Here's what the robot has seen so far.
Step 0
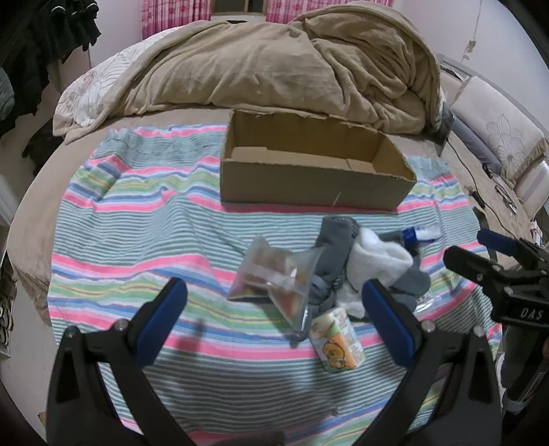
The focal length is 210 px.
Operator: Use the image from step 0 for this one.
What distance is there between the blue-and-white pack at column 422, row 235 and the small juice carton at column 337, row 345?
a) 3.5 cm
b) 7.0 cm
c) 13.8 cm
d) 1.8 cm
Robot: c) 13.8 cm
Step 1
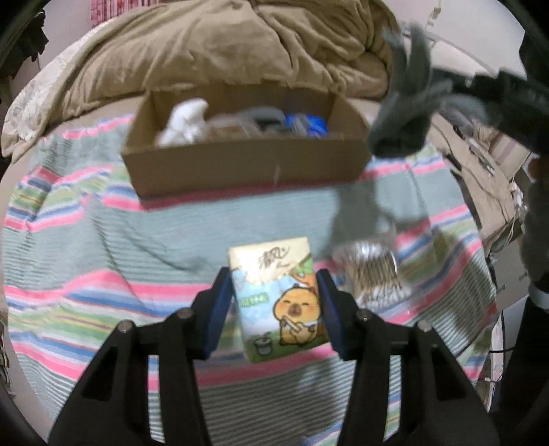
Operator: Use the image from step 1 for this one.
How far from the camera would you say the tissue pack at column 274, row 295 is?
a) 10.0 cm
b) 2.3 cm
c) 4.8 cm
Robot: a) 10.0 cm
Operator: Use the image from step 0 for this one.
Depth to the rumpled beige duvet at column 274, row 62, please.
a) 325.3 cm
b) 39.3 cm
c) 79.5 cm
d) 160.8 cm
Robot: b) 39.3 cm
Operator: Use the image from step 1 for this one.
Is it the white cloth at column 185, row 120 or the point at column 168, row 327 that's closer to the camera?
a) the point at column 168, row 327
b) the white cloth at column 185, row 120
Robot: a) the point at column 168, row 327
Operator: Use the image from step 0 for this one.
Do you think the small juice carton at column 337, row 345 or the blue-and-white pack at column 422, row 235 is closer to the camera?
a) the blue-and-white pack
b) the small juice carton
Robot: b) the small juice carton
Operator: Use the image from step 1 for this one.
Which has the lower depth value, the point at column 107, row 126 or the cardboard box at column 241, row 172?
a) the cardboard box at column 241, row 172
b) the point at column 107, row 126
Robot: a) the cardboard box at column 241, row 172
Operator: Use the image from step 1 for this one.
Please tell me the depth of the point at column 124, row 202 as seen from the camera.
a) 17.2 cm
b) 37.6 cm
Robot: a) 17.2 cm
